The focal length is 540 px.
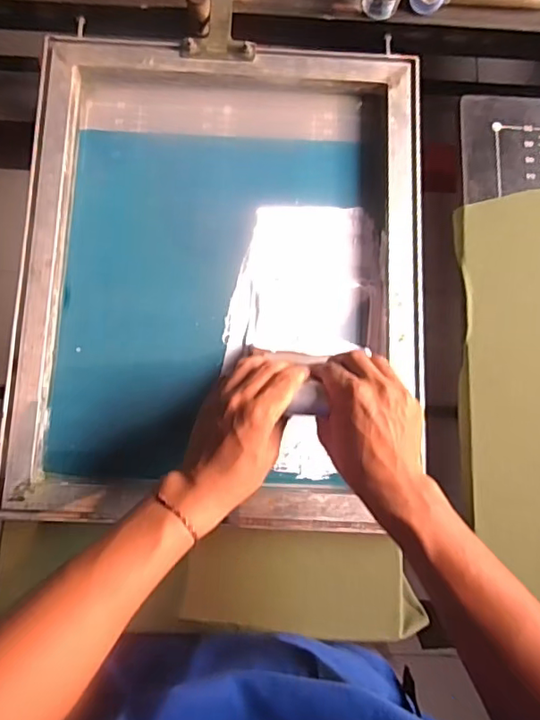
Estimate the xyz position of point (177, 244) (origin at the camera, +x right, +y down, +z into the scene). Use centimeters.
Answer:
(-10.3, -12.9, 58.8)

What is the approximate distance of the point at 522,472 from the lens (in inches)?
22.98

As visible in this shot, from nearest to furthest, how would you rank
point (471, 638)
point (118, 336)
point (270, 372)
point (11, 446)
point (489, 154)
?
point (471, 638), point (270, 372), point (11, 446), point (118, 336), point (489, 154)

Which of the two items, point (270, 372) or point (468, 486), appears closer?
point (270, 372)

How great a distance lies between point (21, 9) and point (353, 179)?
428 mm

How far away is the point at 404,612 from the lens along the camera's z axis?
22.41 inches

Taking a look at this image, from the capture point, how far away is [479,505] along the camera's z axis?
58.4 centimetres

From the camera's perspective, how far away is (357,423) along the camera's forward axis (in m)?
0.447

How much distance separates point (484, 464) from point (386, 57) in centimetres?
45.6

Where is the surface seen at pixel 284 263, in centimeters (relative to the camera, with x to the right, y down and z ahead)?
(1.4, -10.7, 59.2)

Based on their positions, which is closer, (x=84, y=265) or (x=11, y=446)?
(x=11, y=446)

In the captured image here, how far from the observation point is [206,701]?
386 millimetres

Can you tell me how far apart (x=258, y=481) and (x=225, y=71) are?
1.451ft

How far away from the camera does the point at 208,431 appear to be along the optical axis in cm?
45.9

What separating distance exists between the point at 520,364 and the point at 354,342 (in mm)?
175

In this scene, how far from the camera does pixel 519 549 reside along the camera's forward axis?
0.578 m

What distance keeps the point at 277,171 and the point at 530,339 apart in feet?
1.073

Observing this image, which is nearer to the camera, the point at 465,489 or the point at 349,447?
the point at 349,447

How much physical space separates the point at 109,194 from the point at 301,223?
0.706 ft

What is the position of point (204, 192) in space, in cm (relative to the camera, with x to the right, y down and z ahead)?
(-7.5, -18.8, 59.3)

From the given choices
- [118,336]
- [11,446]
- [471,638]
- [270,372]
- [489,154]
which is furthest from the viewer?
[489,154]

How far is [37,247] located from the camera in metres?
0.542

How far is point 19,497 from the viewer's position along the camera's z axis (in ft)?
1.685
